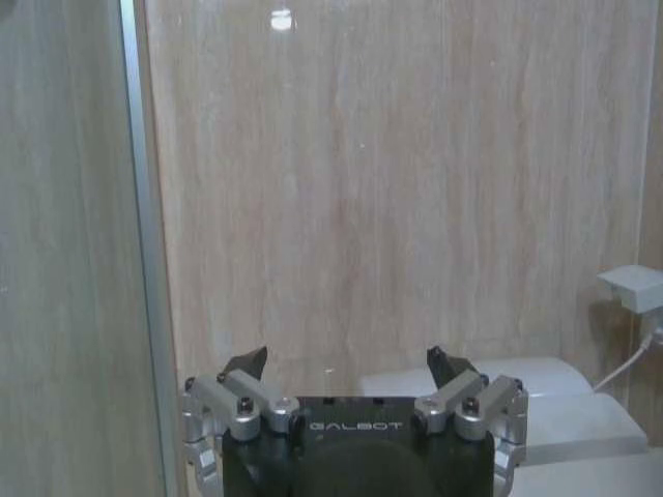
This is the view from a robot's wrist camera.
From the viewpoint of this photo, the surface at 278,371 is 742 mm away.
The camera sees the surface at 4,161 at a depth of 636 mm.
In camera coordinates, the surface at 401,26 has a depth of 697 mm.
